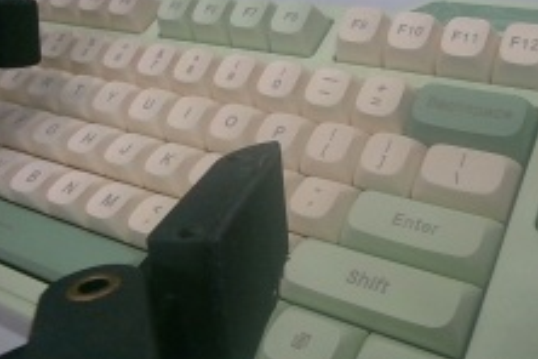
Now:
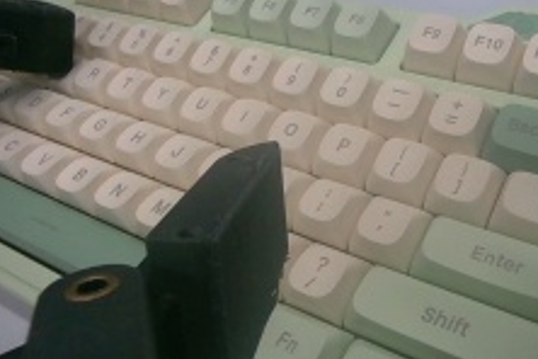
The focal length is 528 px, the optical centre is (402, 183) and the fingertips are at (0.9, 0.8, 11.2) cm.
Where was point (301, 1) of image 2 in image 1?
[240, 3]
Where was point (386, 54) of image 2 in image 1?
[321, 48]
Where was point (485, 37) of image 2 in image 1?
[407, 25]
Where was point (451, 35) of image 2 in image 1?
[377, 25]
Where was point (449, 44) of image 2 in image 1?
[375, 34]
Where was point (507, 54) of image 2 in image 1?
[427, 39]
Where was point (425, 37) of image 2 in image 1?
[353, 29]
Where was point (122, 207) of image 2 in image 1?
[73, 202]
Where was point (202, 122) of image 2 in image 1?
[149, 120]
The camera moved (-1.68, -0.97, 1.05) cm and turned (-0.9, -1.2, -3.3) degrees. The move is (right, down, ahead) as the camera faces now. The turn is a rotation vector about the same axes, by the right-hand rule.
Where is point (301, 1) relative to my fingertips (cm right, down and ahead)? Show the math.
Same point in image 1: (240, 3)
Lens distortion: small
Corrected for the turn = (240, 3) rotated by (0.9, 1.2, 3.3) degrees = (262, -14)
Shift in x = 262 - 301 = -39 px
Pixels from centre = 262 - 402 = -140 px
Depth = (focal length * move right - pixels from centre * move ahead) / shift = (528 * (-1.68) - (-140) * 1.05) / (-39) = (-887.04 - (-147)) / (-39) = -740.04 / (-39) = 19.0 cm
Right of the camera = (x - centre x) * depth / focal length = (301 - 402) * 19.0 / 528 = -3.6 cm
Down from the camera = (y - centre y) * depth / focal length = (1 - 183) * 19.0 / 528 = -6.5 cm
From the fingertips = (right, down, depth) - fingertips = (-3.6, -6.5, 19.0) - (0.9, 0.8, 11.2) = (-4.5, -7.3, 7.8) cm
Between the fingers? no
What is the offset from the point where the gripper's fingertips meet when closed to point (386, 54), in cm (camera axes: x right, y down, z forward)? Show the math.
Same point in image 1: (321, 48)
Lens distortion: small
Corrected for the turn = (321, 48) rotated by (0.9, 1.2, 3.3) degrees = (340, 35)
Shift in x = 340 - 386 = -46 px
Pixels from centre = 340 - 402 = -62 px
Depth = (focal length * move right - pixels from centre * move ahead) / shift = (528 * (-1.68) - (-62) * 1.05) / (-46) = (-887.04 - (-65.1)) / (-46) = -821.94 / (-46) = 17.9 cm
Right of the camera = (x - centre x) * depth / focal length = (386 - 402) * 17.9 / 528 = -0.5 cm
Down from the camera = (y - centre y) * depth / focal length = (54 - 183) * 17.9 / 528 = -4.4 cm
From the fingertips = (right, down, depth) - fingertips = (-0.5, -4.4, 17.9) - (0.9, 0.8, 11.2) = (-1.4, -5.2, 6.7) cm
Between the fingers? no
